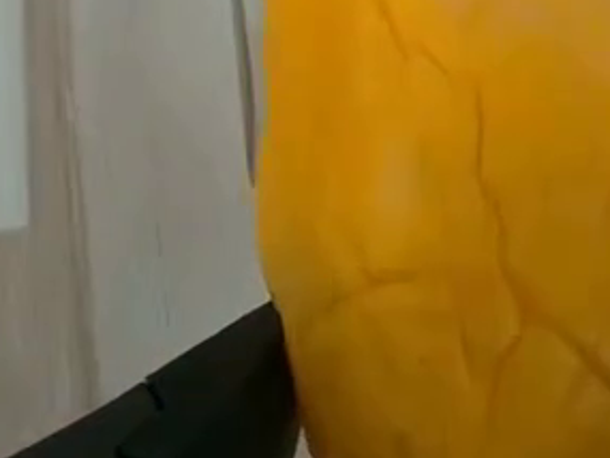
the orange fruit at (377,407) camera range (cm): 7.5
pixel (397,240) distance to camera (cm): 7.3
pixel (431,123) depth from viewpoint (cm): 7.4
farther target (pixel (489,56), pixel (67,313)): pixel (67,313)
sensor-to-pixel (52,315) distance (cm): 13.9
